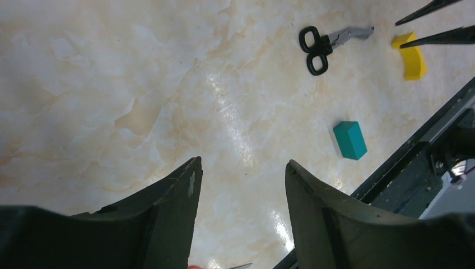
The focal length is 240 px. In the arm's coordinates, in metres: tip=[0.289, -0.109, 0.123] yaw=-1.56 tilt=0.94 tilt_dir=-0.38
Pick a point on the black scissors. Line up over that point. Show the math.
Black scissors: pixel (330, 41)
Spot straight below the gripper: (192, 150)
Offset right in the picture ≈ 0.192 m
Offset up in the picture ≈ 0.140 m
Picture right, in the arm's axes = (cos(yaw), sin(yaw)) = (cos(-1.56), sin(-1.56)) = (0.011, -1.000)
Picture up, in the arm's axes = (-sin(yaw), cos(yaw)) = (1.000, 0.011)
Move = offset right × picture right + offset up × picture up = 0.192 × (0.011, -1.000) + 0.140 × (1.000, 0.011) = (0.142, -0.190) m
Target = tip + move = (0.289, -0.109) + (0.142, -0.190) = (0.431, -0.299) m
Length of the move = √(0.142² + (-0.190)²) = 0.237 m
Lined up before moving (within 0.02 m)? 0.237 ≥ 0.02, so no
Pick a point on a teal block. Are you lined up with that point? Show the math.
Teal block: pixel (347, 131)
Spot straight below the gripper: (192, 150)
Offset right in the picture ≈ 0.207 m
Offset up in the picture ≈ 0.018 m
Picture right, in the arm's axes = (cos(yaw), sin(yaw)) = (cos(-1.56), sin(-1.56)) = (0.011, -1.000)
Picture up, in the arm's axes = (-sin(yaw), cos(yaw)) = (1.000, 0.011)
Move = offset right × picture right + offset up × picture up = 0.207 × (0.011, -1.000) + 0.018 × (1.000, 0.011) = (0.020, -0.207) m
Target = tip + move = (0.289, -0.109) + (0.020, -0.207) = (0.309, -0.316) m
Length of the move = √(0.020² + (-0.207)²) = 0.208 m
Lined up (within 0.02 m)? 0.208 ≥ 0.02, so no
